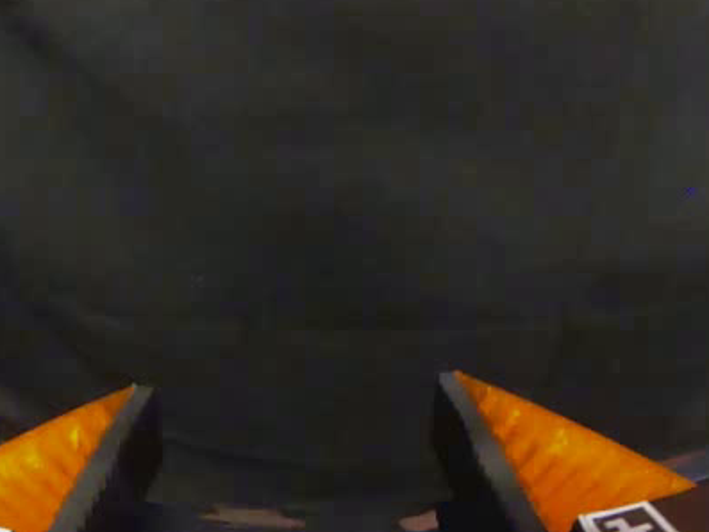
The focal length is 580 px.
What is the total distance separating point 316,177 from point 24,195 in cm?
28.3

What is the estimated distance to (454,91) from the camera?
421 mm

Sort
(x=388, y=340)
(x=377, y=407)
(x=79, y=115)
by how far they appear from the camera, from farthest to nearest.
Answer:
(x=377, y=407) > (x=388, y=340) > (x=79, y=115)

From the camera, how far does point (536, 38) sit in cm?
39.0

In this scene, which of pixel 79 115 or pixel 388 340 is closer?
pixel 79 115

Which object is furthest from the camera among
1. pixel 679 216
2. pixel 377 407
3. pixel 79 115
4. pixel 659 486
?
pixel 377 407

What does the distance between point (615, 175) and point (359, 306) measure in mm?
280

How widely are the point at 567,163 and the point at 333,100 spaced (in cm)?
20.8

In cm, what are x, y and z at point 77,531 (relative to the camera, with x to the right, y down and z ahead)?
(-4.7, 5.7, 8.7)

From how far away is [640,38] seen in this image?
1.278 feet

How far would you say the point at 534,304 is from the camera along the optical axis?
585 mm

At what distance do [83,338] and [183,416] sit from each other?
0.625 ft

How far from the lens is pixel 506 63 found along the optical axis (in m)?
0.41

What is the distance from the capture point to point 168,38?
385mm

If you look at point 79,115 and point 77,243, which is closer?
point 79,115

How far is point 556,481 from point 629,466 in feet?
0.06

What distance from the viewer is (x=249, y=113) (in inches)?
17.00

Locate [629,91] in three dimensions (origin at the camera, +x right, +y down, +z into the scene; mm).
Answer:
(229, -151, 422)

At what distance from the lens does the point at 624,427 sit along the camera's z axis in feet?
2.59

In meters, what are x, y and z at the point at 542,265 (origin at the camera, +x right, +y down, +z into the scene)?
(0.181, 0.004, 0.548)

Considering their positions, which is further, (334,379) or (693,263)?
(334,379)

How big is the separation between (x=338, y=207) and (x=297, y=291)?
0.12 m

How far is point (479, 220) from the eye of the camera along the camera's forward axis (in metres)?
0.51
